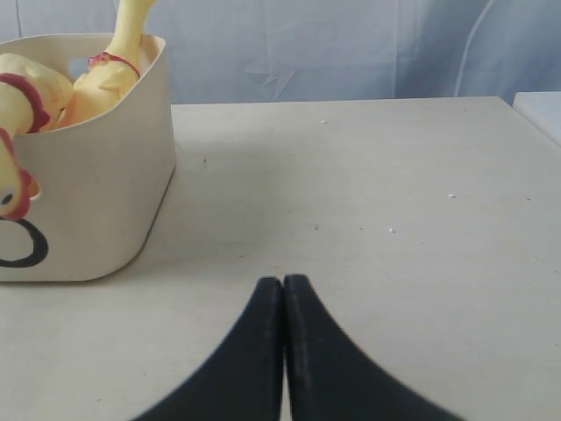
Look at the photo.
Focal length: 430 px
<question>How much farther than point (529, 286) is point (285, 170) from the camera?</question>
<answer>About 15.5 cm</answer>
<question>How much farther than point (54, 400) is point (189, 21) from the camera?</question>
<answer>About 45.4 cm</answer>
<question>How much farther than point (296, 125) is point (200, 58) from the camera?</question>
<answer>About 15.6 cm</answer>
<question>I need the actual distance from point (296, 125) to point (54, 400), not the on-screen one.</question>
<answer>About 43.7 cm</answer>
<question>What is the depth value of point (432, 241)?</question>
<answer>About 40.4 cm</answer>
